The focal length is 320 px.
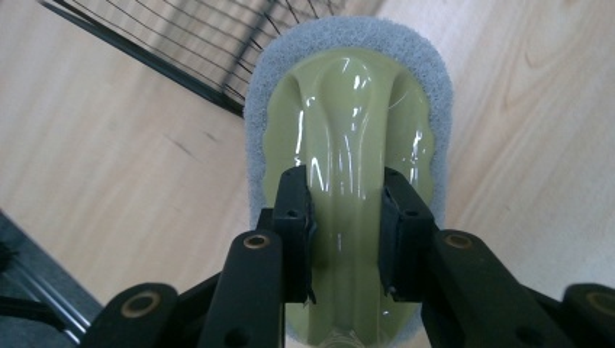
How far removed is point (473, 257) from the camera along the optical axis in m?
0.067

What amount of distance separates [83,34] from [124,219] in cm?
18.1

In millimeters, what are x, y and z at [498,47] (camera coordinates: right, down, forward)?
(121, -81, 199)

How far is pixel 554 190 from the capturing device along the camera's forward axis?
0.184 meters

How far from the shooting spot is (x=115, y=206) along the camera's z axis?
0.885 ft

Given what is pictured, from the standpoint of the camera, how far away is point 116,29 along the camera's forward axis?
0.281m

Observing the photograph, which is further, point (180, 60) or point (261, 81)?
point (180, 60)

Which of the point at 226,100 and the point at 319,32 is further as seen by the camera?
the point at 226,100

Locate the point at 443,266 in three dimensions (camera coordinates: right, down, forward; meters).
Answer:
(0.028, 0.019, 0.066)

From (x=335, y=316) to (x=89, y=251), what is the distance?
273 mm

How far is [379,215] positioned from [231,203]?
17.2 cm

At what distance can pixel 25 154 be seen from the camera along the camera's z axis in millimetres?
303

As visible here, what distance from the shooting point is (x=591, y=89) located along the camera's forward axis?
0.183 metres

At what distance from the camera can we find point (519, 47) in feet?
0.641

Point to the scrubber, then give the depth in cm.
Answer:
(356,138), 8.9 cm

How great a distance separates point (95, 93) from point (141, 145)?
0.244ft

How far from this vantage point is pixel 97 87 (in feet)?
0.932
